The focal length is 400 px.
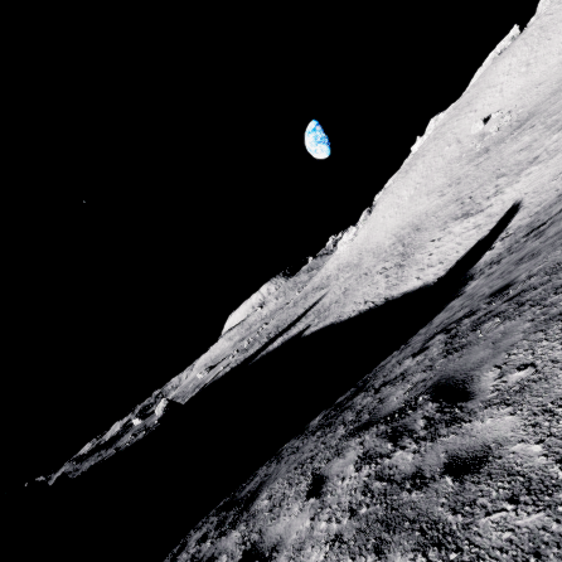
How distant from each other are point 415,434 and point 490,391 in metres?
0.88

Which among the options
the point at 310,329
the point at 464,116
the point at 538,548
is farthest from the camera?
the point at 464,116

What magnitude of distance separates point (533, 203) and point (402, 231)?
36.9 metres

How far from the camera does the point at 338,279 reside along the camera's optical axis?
255 feet

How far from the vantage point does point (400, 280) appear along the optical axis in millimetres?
40996

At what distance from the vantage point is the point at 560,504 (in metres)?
1.81

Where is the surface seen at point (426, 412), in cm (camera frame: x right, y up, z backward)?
(155, -140, -401)

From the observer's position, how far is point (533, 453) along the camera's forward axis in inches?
89.4

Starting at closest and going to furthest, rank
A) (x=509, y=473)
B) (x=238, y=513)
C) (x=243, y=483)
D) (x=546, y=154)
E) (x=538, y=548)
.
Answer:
(x=538, y=548) → (x=509, y=473) → (x=238, y=513) → (x=243, y=483) → (x=546, y=154)

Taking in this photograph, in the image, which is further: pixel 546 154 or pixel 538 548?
pixel 546 154

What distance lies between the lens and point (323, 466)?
198 inches

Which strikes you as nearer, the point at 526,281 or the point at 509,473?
the point at 509,473

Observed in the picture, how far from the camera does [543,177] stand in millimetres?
28783

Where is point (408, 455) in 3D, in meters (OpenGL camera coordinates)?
(1.19, -1.61, -3.46)

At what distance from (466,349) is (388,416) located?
4.52 ft

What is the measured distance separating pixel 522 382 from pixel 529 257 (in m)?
7.18

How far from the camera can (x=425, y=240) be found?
44.9 m

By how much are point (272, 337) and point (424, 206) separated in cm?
3653

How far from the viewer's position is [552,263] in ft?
19.6

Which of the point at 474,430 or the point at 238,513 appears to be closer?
the point at 474,430

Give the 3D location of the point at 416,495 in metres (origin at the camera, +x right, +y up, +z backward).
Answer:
(1.03, -1.62, -2.79)

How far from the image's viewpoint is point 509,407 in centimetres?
289

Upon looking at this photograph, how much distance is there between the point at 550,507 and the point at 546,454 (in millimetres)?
421
